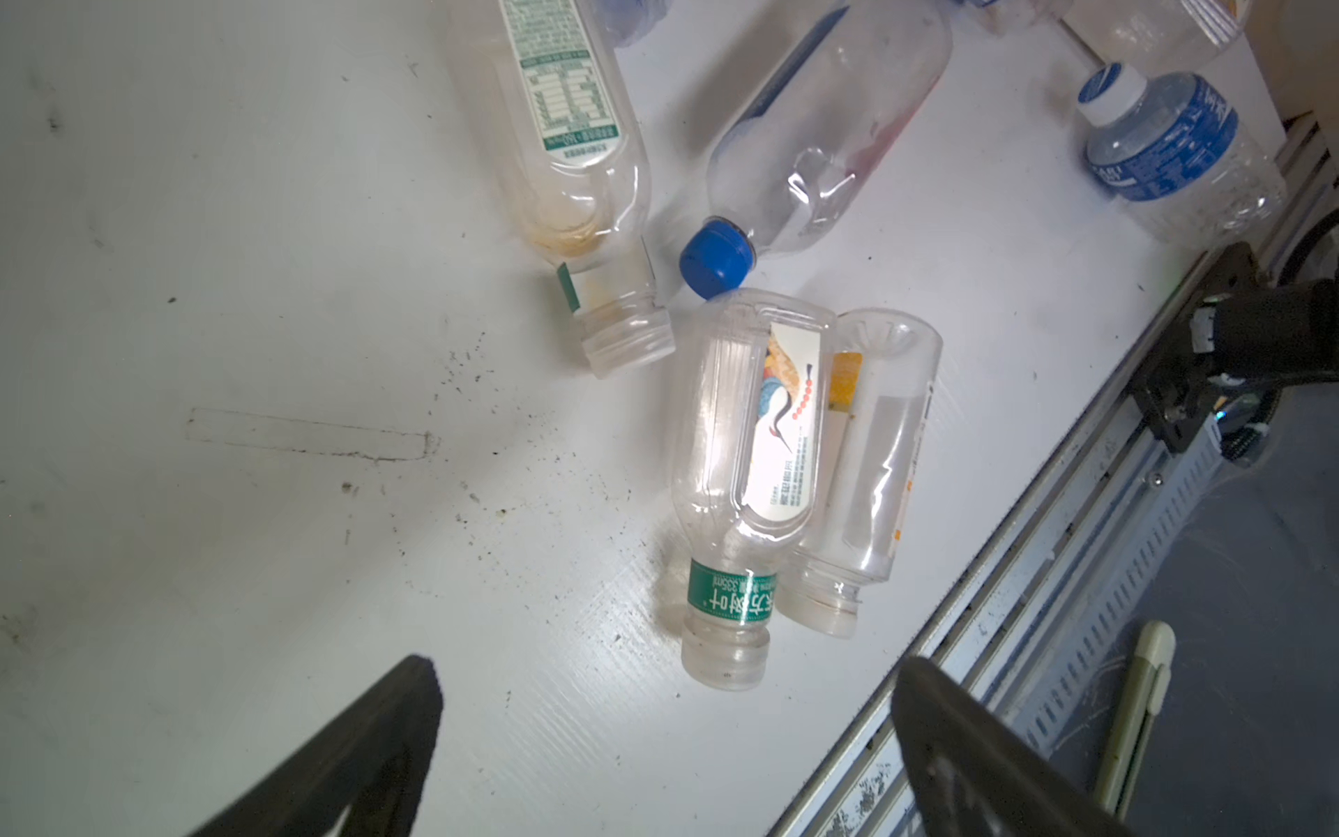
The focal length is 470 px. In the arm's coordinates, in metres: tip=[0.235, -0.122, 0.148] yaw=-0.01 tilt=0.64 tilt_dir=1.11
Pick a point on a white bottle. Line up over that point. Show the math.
White bottle: pixel (755, 367)
Going straight down, the gripper lands at: (579, 558)
Error right in the picture ≈ 0.062 m
Error up in the picture ≈ 0.079 m
Picture right, in the arm's axes = (cos(yaw), sin(yaw)) = (cos(-0.01), sin(-0.01)) = (1.000, -0.010)
Picture up, in the arm's axes = (-sin(yaw), cos(yaw)) = (0.010, 1.000)
Move = error right × picture right + error up × picture up = 0.062 × (1.000, -0.010) + 0.079 × (0.010, 1.000) = (0.063, 0.078) m
New position = tip + move = (0.235, -0.122) + (0.063, 0.078) = (0.298, -0.044) m
Distance to move = √(0.063² + 0.078²) = 0.100 m
Lined up before moving (within 0.02 m)? 0.100 ≥ 0.02, so no
